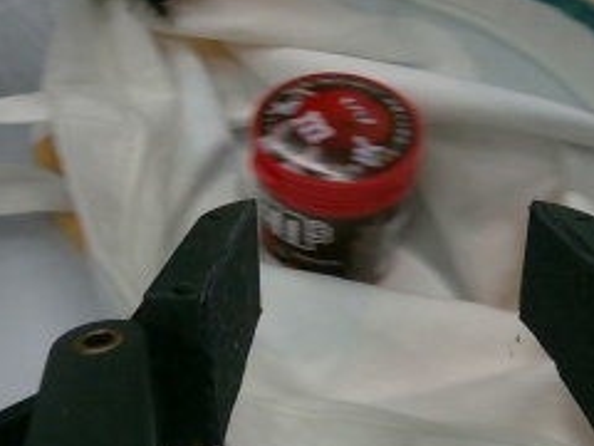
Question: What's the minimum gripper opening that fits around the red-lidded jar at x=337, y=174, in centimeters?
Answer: Best guess: 5.8 centimeters.

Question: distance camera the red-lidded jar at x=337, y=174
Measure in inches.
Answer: 7.2 inches or so.

